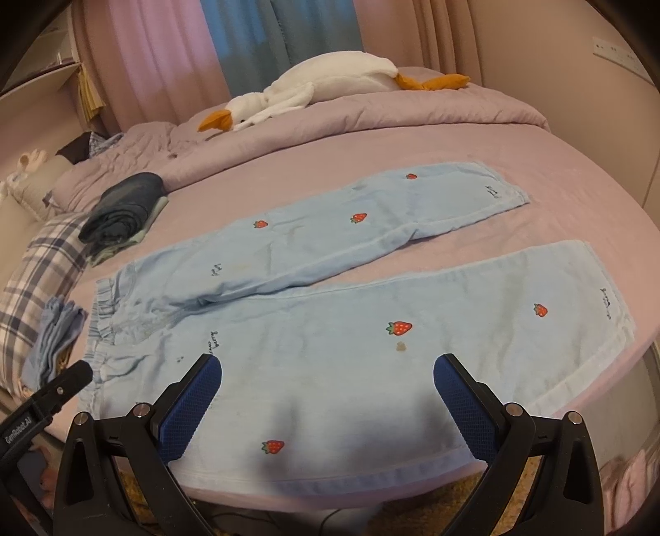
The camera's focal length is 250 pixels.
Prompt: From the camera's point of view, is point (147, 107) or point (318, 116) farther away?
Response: Point (147, 107).

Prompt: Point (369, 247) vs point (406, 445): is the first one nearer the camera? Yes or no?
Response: No.

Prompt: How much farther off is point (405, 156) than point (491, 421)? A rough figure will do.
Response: 367 mm.

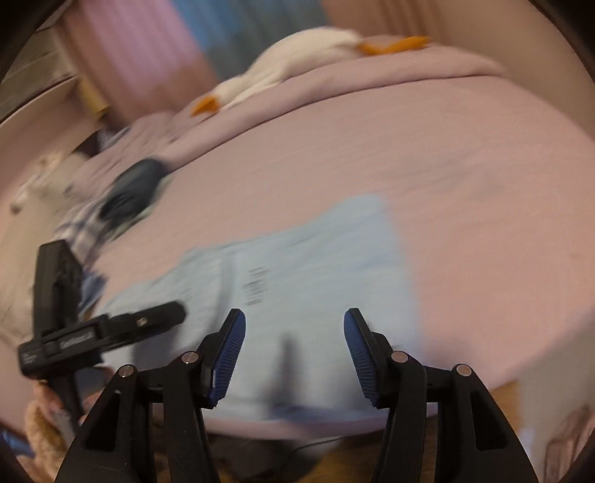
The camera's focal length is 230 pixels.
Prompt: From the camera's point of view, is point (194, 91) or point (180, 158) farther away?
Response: Point (194, 91).

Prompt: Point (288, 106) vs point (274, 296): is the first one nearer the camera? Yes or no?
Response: No.

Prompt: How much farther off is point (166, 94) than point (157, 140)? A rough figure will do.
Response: 150 mm.

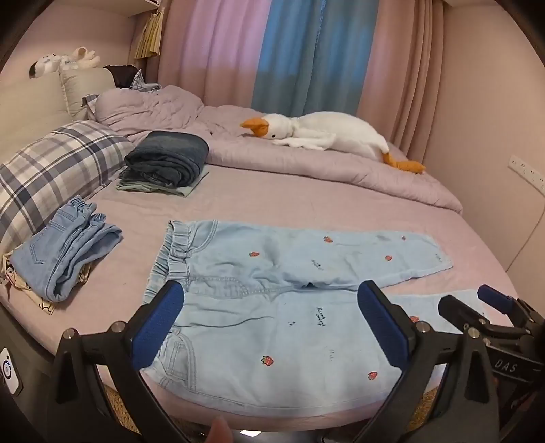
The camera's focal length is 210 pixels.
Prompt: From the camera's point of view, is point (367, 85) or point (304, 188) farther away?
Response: Point (367, 85).

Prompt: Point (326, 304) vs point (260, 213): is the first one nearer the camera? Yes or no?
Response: Yes.

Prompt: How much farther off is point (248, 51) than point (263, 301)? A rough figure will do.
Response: 789 mm.

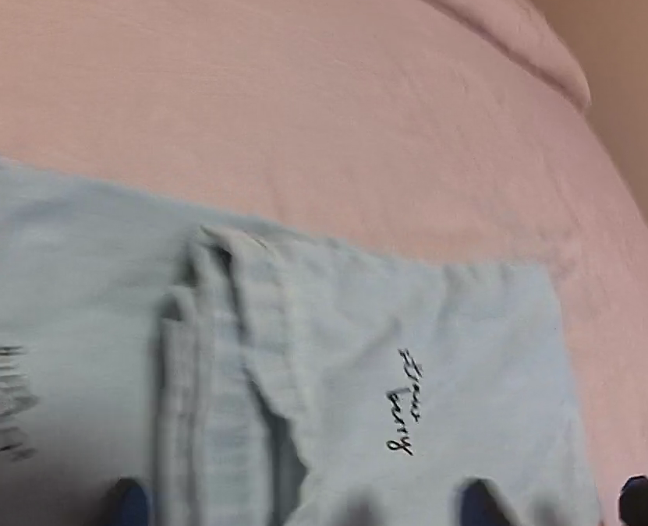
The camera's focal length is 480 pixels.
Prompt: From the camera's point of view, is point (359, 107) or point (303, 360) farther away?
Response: Point (359, 107).

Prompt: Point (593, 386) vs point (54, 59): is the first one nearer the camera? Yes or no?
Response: No.

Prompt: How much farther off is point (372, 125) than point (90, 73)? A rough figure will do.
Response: 104 mm.

